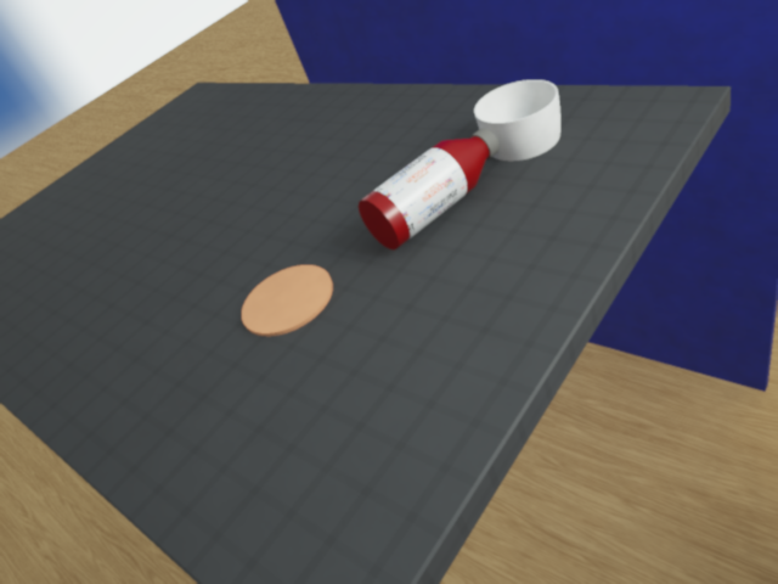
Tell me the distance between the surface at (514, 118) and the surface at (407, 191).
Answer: ~20 cm
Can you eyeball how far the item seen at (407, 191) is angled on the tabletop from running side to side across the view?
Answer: ~39 degrees
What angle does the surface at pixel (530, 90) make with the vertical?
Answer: ~2 degrees
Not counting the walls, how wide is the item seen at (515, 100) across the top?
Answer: ~8 cm
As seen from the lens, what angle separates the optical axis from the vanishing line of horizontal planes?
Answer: ~39 degrees
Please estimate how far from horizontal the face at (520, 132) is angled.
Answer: ~88 degrees
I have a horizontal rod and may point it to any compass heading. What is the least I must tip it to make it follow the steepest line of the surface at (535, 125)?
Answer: ~88 degrees
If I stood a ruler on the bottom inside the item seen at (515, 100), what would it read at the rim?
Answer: ~4 cm
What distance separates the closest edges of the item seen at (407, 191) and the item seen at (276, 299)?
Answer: ~6 cm
